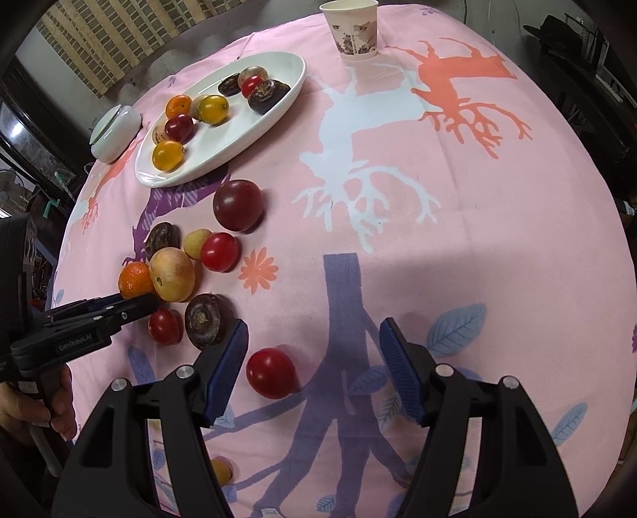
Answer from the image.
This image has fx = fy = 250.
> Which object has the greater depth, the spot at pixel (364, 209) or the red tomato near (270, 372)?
the spot at pixel (364, 209)
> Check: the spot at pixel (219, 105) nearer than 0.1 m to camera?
no
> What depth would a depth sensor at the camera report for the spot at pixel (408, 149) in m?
0.171 m
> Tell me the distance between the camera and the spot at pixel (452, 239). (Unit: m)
0.144 m
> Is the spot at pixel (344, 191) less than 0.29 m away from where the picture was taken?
yes
